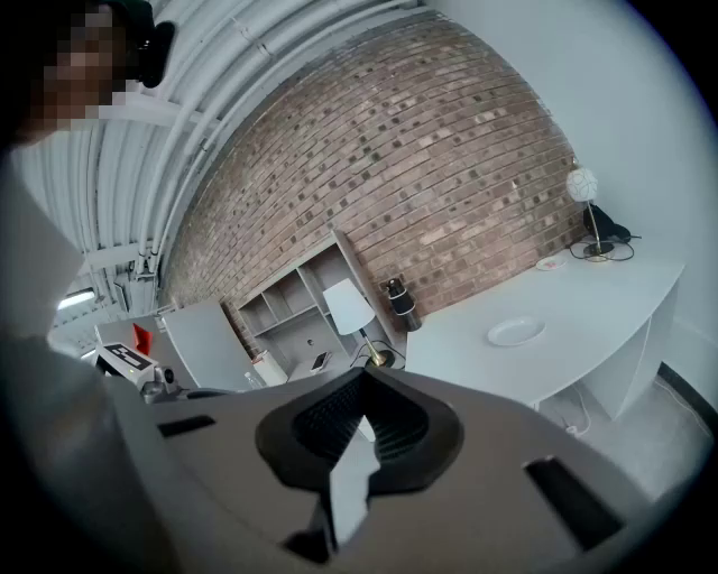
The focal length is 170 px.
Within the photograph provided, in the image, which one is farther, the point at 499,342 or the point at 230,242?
the point at 230,242

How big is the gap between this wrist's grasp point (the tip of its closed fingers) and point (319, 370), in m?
0.911

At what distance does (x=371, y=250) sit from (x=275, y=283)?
1.811 ft

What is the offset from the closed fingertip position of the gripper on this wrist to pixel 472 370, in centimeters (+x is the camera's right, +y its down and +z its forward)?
(30.1, 18.1, 27.9)

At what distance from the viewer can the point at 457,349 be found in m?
0.499

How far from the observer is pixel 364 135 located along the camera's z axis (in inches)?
26.87

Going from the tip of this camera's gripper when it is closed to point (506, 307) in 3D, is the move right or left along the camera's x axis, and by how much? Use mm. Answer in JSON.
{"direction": "right", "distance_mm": 541}

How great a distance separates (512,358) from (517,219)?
65.0cm

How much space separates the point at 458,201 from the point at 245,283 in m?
1.443

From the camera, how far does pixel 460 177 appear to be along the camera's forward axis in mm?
633

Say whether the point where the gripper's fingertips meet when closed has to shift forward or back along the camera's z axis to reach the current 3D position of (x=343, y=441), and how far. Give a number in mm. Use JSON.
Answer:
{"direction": "back", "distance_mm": 29}

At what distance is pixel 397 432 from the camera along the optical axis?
2.73 inches

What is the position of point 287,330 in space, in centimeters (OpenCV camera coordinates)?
(-51.4, 31.2, 107.3)

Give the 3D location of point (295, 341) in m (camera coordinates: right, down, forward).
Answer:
(-0.465, 0.391, 1.082)

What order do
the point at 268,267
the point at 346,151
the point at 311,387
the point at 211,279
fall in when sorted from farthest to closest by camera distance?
the point at 211,279 > the point at 268,267 > the point at 346,151 > the point at 311,387

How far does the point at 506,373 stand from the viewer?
31.1 centimetres

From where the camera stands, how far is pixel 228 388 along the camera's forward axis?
39.27 inches

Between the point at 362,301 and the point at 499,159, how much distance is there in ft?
2.952

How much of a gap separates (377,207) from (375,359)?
0.676m

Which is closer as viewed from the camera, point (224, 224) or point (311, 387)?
point (311, 387)

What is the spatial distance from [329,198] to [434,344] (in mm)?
827

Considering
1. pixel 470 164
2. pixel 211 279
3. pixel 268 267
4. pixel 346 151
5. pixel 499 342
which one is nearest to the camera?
pixel 499 342

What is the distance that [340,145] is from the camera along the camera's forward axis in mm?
723

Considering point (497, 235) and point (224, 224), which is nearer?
point (497, 235)

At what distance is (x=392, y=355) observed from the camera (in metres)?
0.655

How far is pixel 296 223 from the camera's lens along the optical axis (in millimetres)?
896

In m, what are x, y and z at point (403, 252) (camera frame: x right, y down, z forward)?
(0.187, -0.149, 0.790)
